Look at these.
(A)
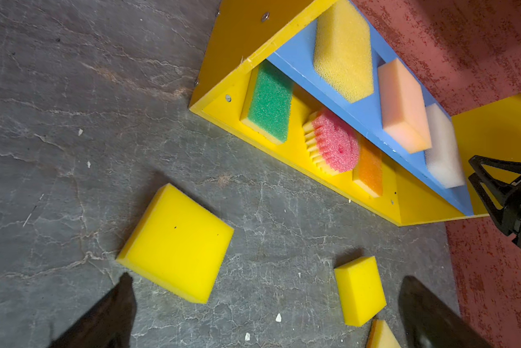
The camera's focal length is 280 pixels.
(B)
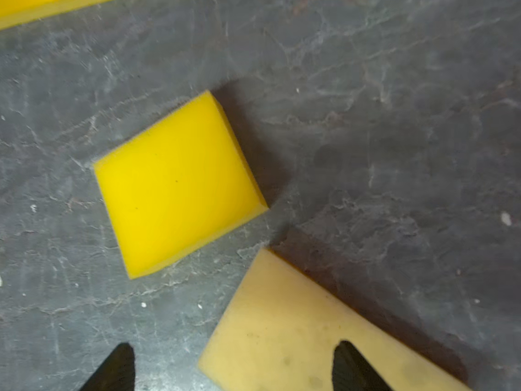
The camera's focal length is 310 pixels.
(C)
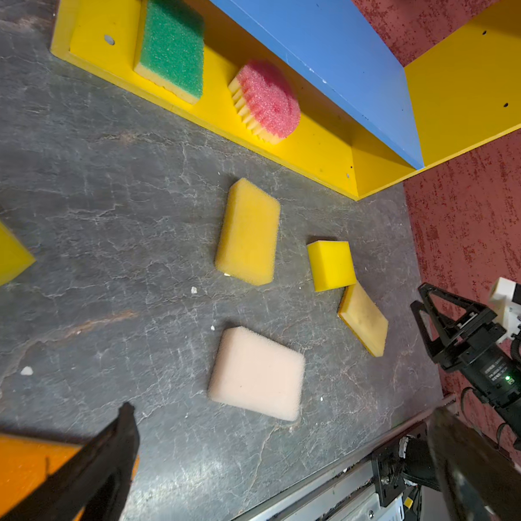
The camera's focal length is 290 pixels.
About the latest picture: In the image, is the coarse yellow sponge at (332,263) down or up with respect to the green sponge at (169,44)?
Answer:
down
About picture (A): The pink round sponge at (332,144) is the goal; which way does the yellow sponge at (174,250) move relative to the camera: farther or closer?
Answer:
farther
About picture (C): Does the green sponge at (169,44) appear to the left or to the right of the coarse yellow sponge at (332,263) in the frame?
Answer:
left
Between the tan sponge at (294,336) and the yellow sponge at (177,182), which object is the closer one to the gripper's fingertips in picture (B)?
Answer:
the tan sponge
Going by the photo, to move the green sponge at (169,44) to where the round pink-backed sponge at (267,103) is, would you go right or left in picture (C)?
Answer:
right
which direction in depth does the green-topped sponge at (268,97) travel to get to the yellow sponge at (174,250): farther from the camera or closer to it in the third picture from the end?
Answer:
closer
